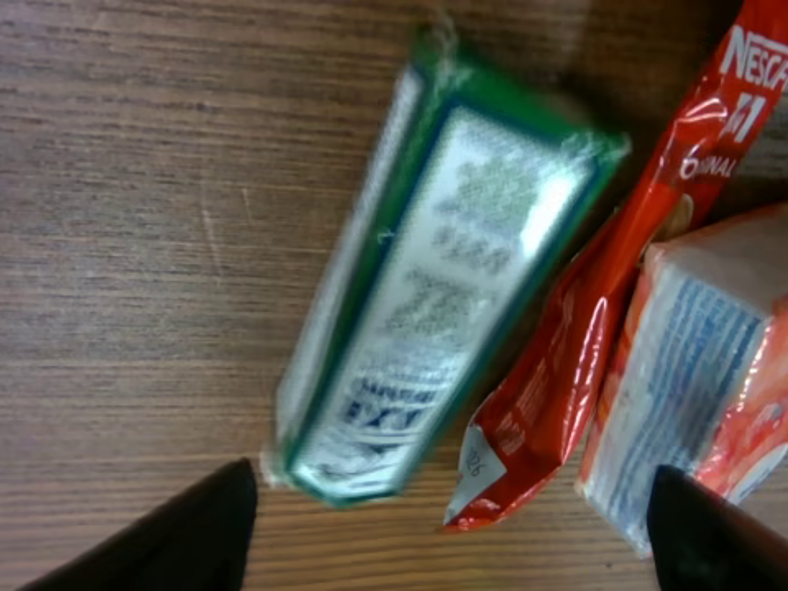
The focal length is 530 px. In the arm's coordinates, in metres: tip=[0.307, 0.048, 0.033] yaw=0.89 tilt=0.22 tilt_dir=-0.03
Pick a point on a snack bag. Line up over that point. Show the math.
Snack bag: at (760, 293)
Spot straight below the gripper: (427, 332)
Error right in the picture ≈ 0.051 m
Error up in the picture ≈ 0.034 m
Picture right, in the arm's axes = (cos(yaw), sin(yaw)) = (cos(0.89), sin(0.89)) = (0.629, 0.777)
Picture up, in the arm's axes = (-sin(yaw), cos(yaw)) = (-0.777, 0.629)
Move = error right * picture right + error up * picture up = 0.051 * (0.629, 0.777) + 0.034 * (-0.777, 0.629) = (0.006, 0.061) m
New position = tip + move = (0.307, 0.048) + (0.006, 0.061) = (0.313, 0.109) m
Distance to move = sqrt(0.006^2 + 0.061^2) = 0.061 m
Lined up to begin with (within 0.02 m)? 0.061 >= 0.02, so no
